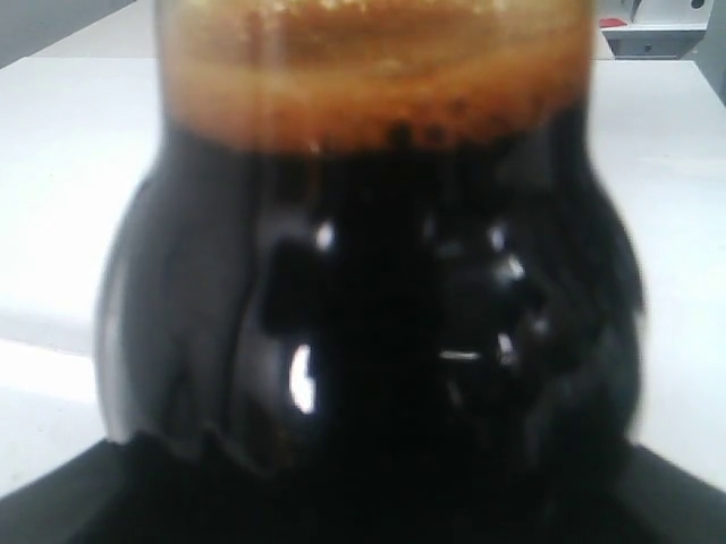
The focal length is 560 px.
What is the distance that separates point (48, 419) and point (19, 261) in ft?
0.460

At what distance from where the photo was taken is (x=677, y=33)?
2.346 meters

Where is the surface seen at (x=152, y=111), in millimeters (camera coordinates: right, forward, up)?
(-195, 525, 126)

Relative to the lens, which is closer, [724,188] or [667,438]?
[667,438]

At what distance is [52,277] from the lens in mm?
335

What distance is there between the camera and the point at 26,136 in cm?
50.0

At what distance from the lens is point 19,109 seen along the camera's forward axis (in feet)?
1.817

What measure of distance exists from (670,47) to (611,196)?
8.171 ft

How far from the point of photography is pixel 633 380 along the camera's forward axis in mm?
242

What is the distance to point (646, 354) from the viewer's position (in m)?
0.248

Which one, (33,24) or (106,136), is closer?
(106,136)

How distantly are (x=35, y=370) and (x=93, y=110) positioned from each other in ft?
1.110

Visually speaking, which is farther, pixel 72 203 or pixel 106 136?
pixel 106 136

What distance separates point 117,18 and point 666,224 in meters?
0.819

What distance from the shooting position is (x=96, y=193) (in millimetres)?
411

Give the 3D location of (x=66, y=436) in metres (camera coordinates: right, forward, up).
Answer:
(-0.127, 0.242, -0.082)

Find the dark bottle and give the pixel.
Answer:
(374,307)

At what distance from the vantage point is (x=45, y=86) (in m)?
0.603
